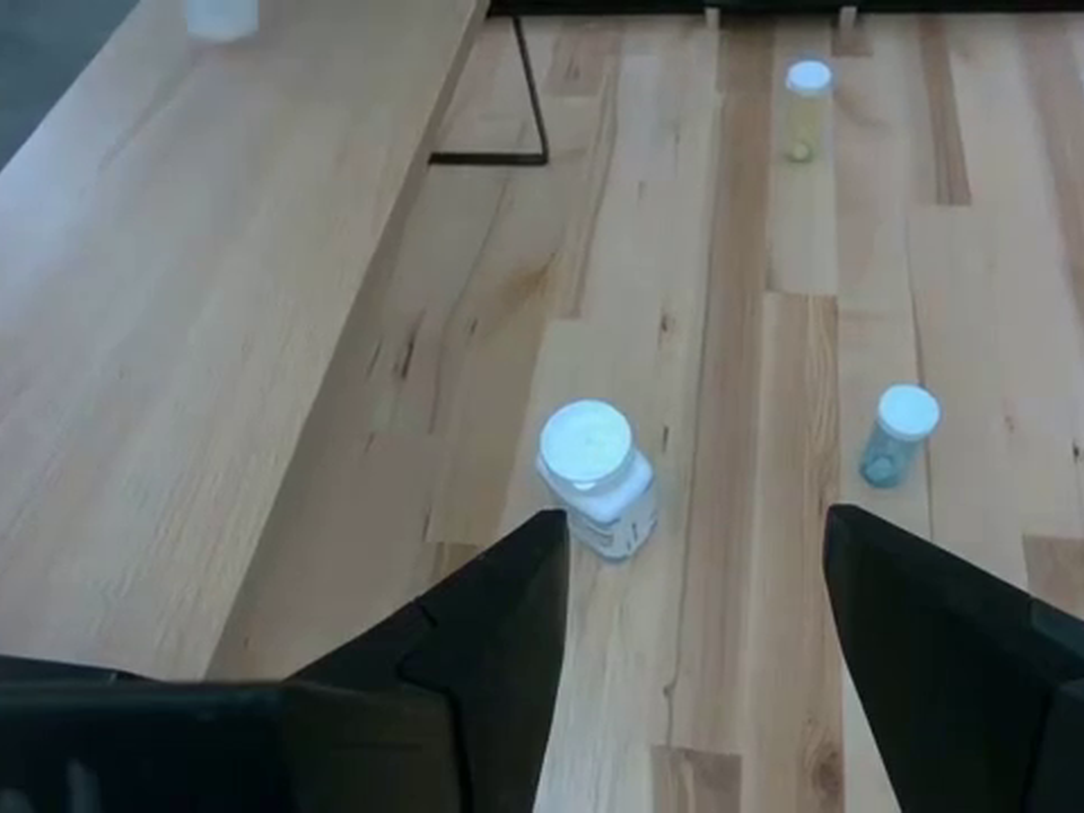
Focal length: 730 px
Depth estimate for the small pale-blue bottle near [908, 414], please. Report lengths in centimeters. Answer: 32.7 centimeters
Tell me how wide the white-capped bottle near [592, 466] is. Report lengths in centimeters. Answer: 4.3 centimeters
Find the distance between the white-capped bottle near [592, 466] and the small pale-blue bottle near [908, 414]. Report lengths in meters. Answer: 0.144 meters
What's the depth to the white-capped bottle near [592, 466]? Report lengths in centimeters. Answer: 30.3 centimeters
